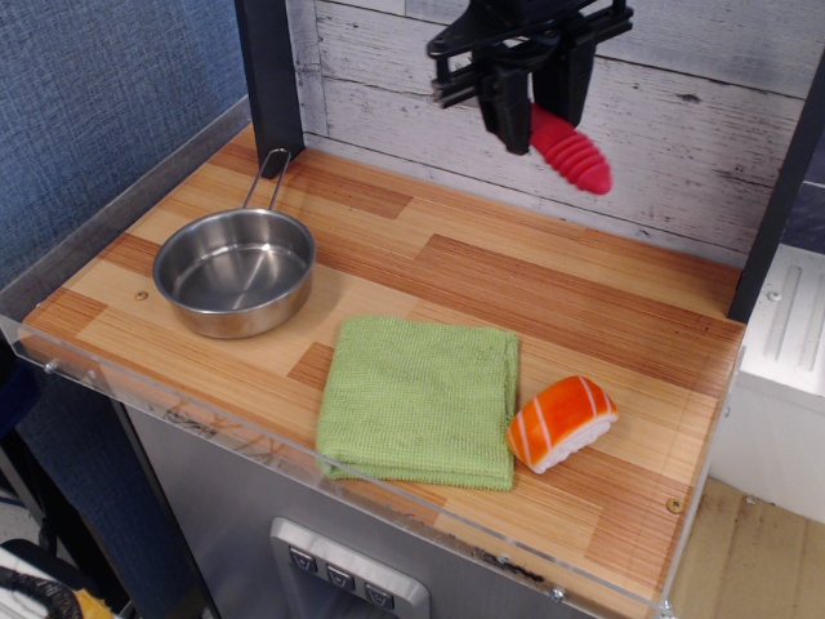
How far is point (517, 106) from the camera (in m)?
0.35
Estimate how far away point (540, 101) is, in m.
0.40
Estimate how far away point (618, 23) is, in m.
0.36
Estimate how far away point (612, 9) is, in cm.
36.0
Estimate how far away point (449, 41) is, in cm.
33.1
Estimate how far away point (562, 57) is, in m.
0.35
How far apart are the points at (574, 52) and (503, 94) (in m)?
0.04
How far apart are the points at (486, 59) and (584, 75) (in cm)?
5.1
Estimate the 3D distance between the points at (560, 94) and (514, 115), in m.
0.03
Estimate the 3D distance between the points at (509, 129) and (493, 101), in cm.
1.6
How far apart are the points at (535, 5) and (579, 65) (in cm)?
4.2
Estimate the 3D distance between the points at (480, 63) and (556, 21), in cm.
3.7
